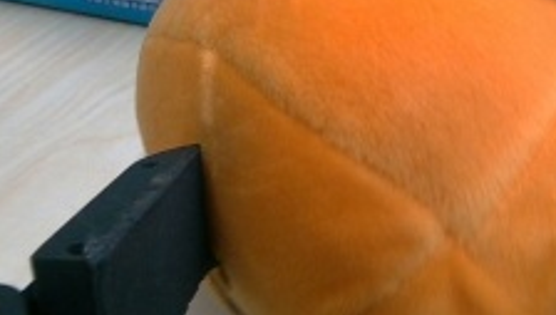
depth reading for the spot at (x=40, y=192) (inches) = 8
the spot at (x=301, y=11) ↔ the spot at (x=73, y=50) distance (inches) = 8
distance from camera to the spot at (x=495, y=100) (inches) = 3
camera depth of the spot at (x=73, y=50) (inches) = 10
